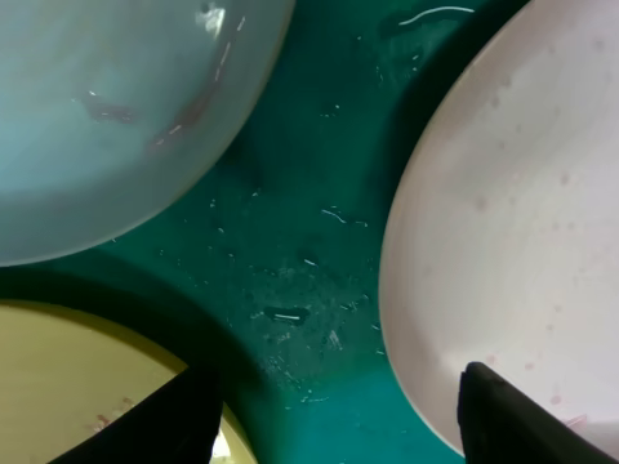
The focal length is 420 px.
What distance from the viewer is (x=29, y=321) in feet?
0.455

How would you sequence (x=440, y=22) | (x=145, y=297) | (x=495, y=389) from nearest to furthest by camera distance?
(x=495, y=389) < (x=440, y=22) < (x=145, y=297)

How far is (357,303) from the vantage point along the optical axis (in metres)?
0.146

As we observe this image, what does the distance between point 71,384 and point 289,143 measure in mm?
117

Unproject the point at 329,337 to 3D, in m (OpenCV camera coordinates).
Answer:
(0.007, 0.038, 0.152)

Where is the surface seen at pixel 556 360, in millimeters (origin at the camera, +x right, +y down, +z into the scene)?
(91, 47, 147)

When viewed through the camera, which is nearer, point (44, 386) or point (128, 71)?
point (128, 71)

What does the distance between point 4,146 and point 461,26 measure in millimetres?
135

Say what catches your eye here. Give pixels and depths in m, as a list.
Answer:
- plates [571, 193]: 0.125 m
- tray [301, 232]: 0.137 m

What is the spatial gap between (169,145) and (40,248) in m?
0.047

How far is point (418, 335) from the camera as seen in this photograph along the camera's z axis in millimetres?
141

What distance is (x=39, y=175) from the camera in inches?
5.15

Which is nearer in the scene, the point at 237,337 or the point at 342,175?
the point at 342,175

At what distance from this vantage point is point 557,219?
0.128 meters

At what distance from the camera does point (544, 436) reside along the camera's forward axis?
0.059 metres

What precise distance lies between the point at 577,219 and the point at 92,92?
150mm

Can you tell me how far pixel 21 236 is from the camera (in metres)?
0.126

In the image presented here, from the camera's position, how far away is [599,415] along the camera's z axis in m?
0.156
